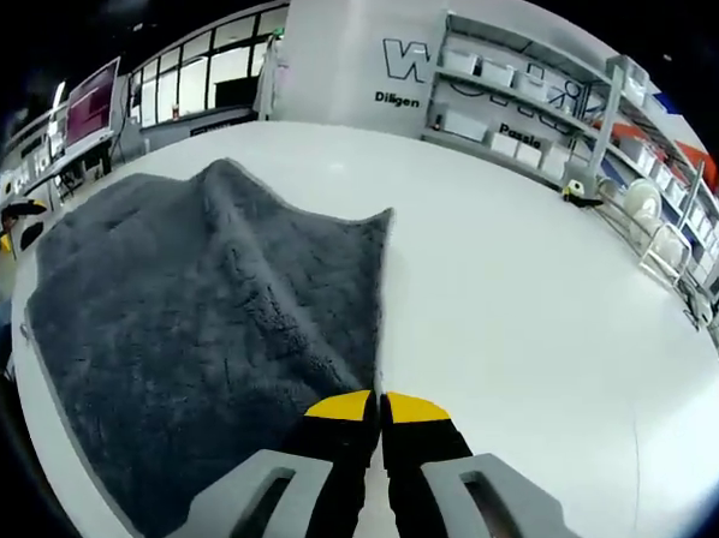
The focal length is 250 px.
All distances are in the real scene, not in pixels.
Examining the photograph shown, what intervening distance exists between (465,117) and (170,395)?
2453 mm

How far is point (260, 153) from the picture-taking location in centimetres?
50.9

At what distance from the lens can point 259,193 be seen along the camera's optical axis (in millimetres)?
265

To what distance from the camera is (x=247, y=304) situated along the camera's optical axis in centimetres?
15.8

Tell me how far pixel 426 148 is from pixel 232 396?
0.87m

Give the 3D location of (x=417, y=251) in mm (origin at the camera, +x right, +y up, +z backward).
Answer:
(60, 18, -257)

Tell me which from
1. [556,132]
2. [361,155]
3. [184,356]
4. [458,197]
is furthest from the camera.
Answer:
[556,132]

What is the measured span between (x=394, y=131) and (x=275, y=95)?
4.414ft

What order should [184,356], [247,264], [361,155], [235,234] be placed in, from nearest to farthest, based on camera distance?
[184,356]
[247,264]
[235,234]
[361,155]

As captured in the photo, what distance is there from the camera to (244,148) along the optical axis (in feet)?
1.82

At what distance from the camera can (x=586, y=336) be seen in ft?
0.59

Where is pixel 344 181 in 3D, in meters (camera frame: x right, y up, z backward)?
(-0.025, 0.140, -0.392)

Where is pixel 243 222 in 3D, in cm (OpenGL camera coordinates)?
(-11.2, 4.5, -22.4)

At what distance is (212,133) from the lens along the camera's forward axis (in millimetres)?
763

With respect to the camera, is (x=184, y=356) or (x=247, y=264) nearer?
(x=184, y=356)

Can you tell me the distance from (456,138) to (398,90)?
86.9 cm

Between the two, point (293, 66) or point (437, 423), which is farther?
point (293, 66)

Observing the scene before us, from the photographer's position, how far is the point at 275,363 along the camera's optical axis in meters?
0.13

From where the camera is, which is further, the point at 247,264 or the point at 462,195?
the point at 462,195

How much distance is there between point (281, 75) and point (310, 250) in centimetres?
286.0

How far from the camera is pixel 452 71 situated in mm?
1447

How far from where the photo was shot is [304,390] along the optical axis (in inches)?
4.77

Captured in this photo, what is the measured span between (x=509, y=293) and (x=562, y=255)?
8.07 inches
